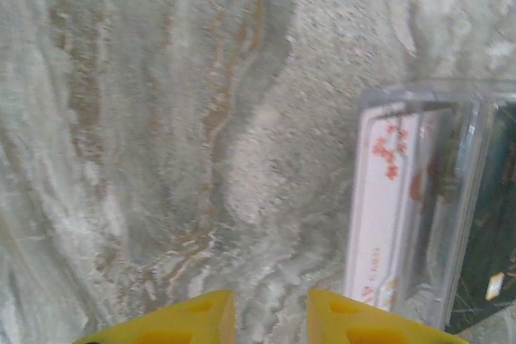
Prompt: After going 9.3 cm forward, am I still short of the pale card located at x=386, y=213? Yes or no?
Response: No

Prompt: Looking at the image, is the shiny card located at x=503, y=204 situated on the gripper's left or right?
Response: Right

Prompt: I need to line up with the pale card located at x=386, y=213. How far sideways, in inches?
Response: Right 1.7 in

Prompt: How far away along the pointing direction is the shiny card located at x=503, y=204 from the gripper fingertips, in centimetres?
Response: 4.3 cm

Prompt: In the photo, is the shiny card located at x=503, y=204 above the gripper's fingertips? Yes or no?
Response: Yes

